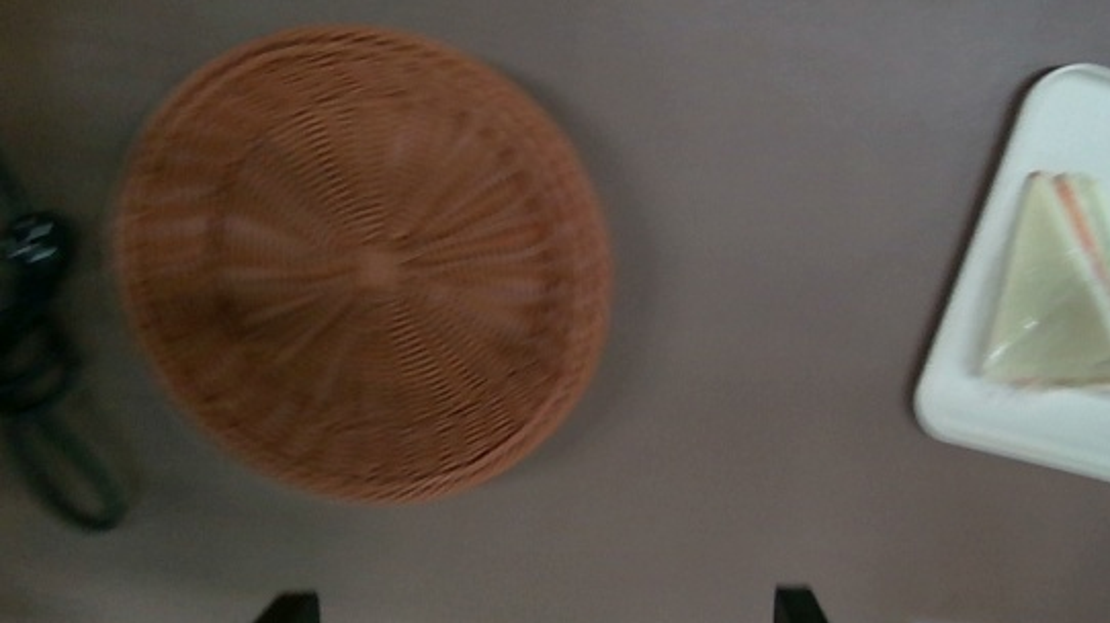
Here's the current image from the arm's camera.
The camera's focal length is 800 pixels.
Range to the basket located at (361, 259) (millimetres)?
510mm.
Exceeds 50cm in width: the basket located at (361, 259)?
No.
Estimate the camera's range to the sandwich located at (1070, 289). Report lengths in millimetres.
543mm.
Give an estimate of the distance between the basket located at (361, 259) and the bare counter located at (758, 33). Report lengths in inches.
11.5in.
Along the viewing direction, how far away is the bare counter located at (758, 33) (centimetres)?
50.5cm.
